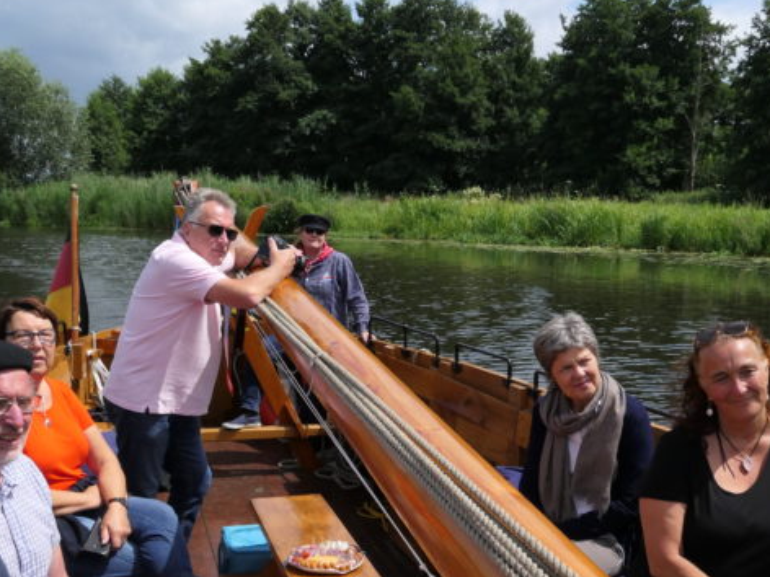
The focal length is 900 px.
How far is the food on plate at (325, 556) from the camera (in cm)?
246.3
